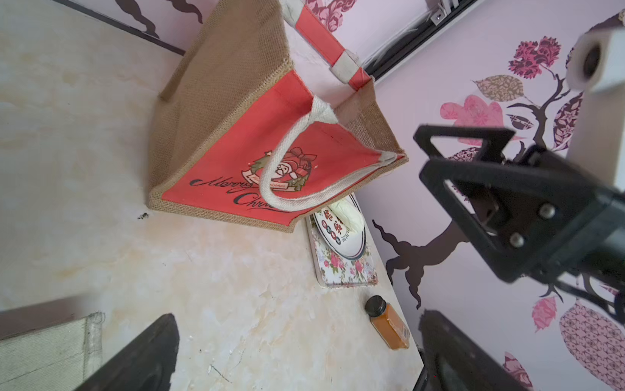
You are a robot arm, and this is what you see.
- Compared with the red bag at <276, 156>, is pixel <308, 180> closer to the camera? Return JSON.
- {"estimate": false}
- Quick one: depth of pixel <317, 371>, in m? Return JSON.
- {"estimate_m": 0.400}
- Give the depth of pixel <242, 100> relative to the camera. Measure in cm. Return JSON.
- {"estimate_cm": 20.2}
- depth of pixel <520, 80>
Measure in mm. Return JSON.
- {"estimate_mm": 605}
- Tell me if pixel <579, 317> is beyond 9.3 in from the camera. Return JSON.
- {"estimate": true}
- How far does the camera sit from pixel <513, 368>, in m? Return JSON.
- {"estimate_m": 0.628}
